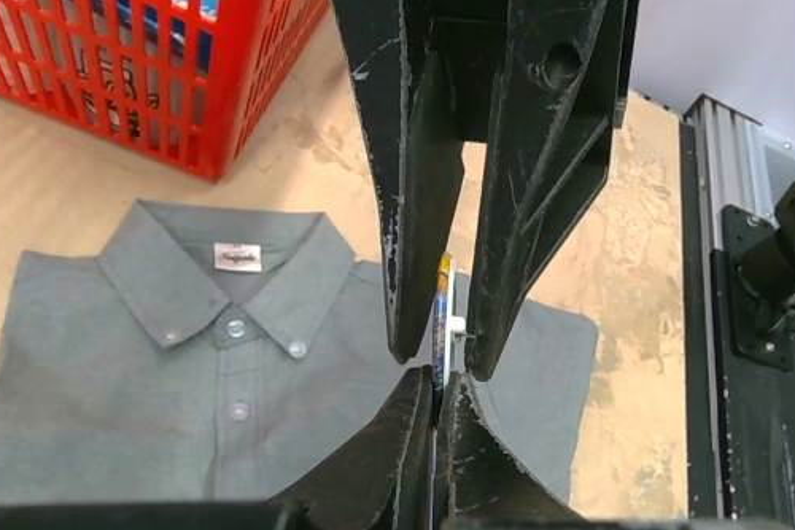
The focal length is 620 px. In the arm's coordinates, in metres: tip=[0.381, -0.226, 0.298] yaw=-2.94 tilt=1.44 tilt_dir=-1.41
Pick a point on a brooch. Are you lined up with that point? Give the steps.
Brooch: pixel (441, 312)
Going straight down, the gripper lands at: (438, 384)
Gap right in the picture ≈ -0.004 m
Gap up in the picture ≈ 0.012 m
Picture right, in the arm's axes = (cos(yaw), sin(yaw)) = (cos(-2.94), sin(-2.94)) = (-0.980, -0.200)
Picture up, in the arm's axes = (-sin(yaw), cos(yaw)) = (0.200, -0.980)
Move = gap right × picture right + gap up × picture up = -0.004 × (-0.980, -0.200) + 0.012 × (0.200, -0.980) = (0.006, -0.011) m
Target = tip + move = (0.381, -0.226) + (0.006, -0.011) = (0.387, -0.237) m
Length of the move = √(0.006² + (-0.011)²) = 0.013 m
Lined up (within 0.02 m)? 0.013 < 0.02, so yes
